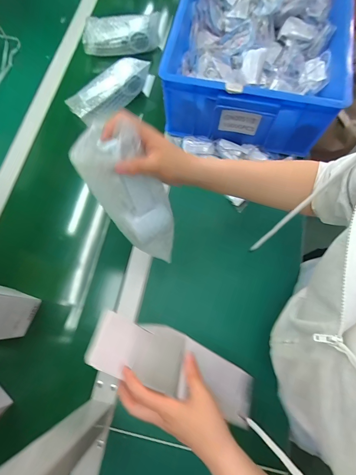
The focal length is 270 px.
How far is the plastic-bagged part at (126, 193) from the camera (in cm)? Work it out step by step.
Endpoints: (81, 133), (170, 260)
Physical span ~ 19.9 cm
Span in pixels = sqrt((170 - 81)**2 + (260 - 133)**2) = 155 px
Depth = focal length * physical span / span in pixels = 270 * 19.9 / 155 = 34.7 cm
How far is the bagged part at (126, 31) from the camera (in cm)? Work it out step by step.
Endpoints: (82, 39), (158, 33)
Physical span ~ 19.9 cm
Span in pixels = sqrt((158 - 82)**2 + (39 - 33)**2) = 76 px
Depth = focal length * physical span / span in pixels = 270 * 19.9 / 76 = 70.7 cm
